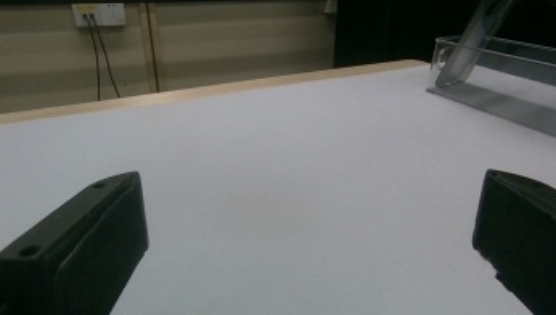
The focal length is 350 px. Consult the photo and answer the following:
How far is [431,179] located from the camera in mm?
300

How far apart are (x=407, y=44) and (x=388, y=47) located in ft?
0.374

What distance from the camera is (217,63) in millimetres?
1625

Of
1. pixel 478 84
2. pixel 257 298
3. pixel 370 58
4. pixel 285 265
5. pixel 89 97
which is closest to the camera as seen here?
pixel 257 298

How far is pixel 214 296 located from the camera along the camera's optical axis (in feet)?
0.613

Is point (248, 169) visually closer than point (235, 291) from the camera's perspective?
No

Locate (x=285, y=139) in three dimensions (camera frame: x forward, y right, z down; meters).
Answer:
(0.355, 0.007, -0.019)

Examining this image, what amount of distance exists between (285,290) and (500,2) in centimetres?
46.4

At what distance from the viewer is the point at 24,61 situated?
1.206 meters

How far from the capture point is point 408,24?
55.16 inches

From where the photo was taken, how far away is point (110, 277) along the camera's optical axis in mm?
75

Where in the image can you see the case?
(468, 45)

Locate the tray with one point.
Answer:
(529, 58)

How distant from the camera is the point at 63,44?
1246 millimetres

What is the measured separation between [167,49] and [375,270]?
1.466 metres

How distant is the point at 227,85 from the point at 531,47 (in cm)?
42.5

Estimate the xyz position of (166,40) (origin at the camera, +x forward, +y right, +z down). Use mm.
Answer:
(1457, -466, -487)

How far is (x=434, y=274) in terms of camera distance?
20.7 centimetres

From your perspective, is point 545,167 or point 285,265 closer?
point 285,265
